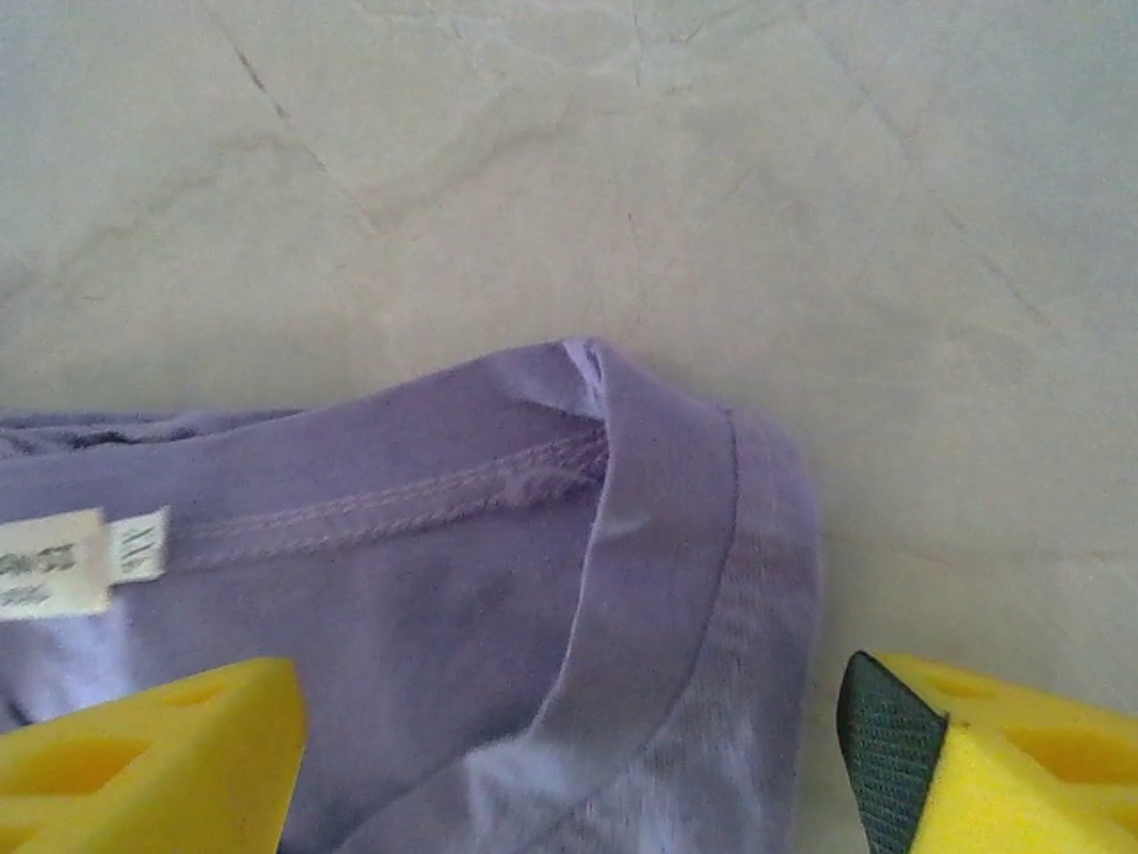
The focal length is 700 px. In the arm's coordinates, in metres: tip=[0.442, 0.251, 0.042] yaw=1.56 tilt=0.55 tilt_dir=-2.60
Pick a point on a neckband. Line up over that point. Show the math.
Neckband: at (676, 534)
Spot straight below the gripper: (576, 687)
Offset right in the picture ≈ 0.013 m
Offset up in the picture ≈ 0.020 m
Picture right, in the arm's axes = (cos(yaw), sin(yaw)) = (cos(1.56), sin(1.56)) = (0.011, 1.000)
Picture up, in the arm's axes = (-sin(yaw), cos(yaw)) = (-1.000, 0.011)
Move = offset right × picture right + offset up × picture up = 0.013 × (0.011, 1.000) + 0.020 × (-1.000, 0.011) = (-0.020, 0.013) m
Target = tip + move = (0.442, 0.251) + (-0.020, 0.013) = (0.422, 0.264) m
Length of the move = √((-0.020)² + 0.013²) = 0.024 m
Already lined up (within 0.02 m)? 0.024 ≥ 0.02, so no
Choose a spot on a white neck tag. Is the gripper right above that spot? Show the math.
White neck tag: at (54, 566)
Spot straight below the gripper: (576, 687)
Offset right in the picture ≈ -0.086 m
Offset up in the picture ≈ 0.014 m
Picture right, in the arm's axes = (cos(yaw), sin(yaw)) = (cos(1.56), sin(1.56)) = (0.011, 1.000)
Picture up, in the arm's axes = (-sin(yaw), cos(yaw)) = (-1.000, 0.011)
Move = offset right × picture right + offset up × picture up = -0.086 × (0.011, 1.000) + 0.014 × (-1.000, 0.011) = (-0.015, -0.086) m
Target = tip + move = (0.442, 0.251) + (-0.015, -0.086) = (0.427, 0.165) m
Length of the move = √((-0.015)² + (-0.086)²) = 0.087 m
Lined up (within 0.02 m)? 0.087 ≥ 0.02, so no
